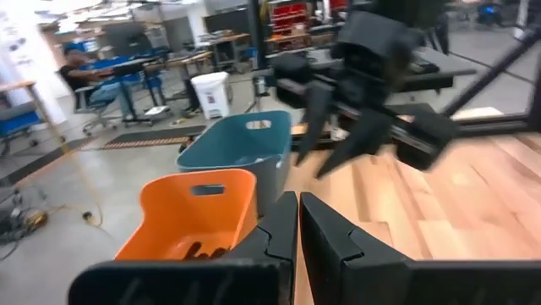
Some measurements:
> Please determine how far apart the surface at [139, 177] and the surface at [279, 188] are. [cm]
260
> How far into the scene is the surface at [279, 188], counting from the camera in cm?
51
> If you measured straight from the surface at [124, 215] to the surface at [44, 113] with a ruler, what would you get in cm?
301
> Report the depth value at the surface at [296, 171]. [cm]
63
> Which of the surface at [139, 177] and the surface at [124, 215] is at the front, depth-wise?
surface at [124, 215]
